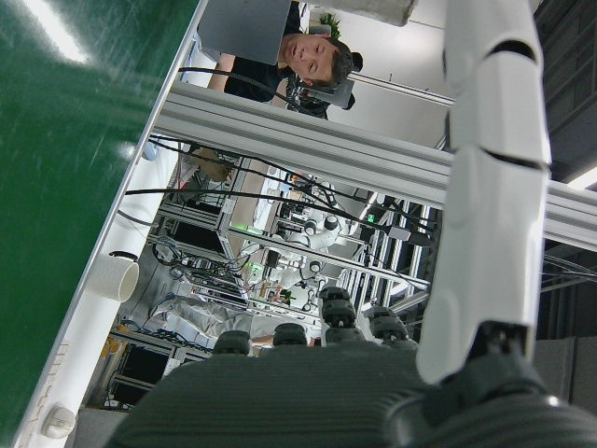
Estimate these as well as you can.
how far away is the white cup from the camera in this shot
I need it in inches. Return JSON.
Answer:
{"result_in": 34.1}
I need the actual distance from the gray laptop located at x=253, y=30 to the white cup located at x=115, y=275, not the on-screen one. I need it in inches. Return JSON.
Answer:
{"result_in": 26.9}
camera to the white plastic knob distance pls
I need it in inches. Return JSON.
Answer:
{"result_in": 36.0}
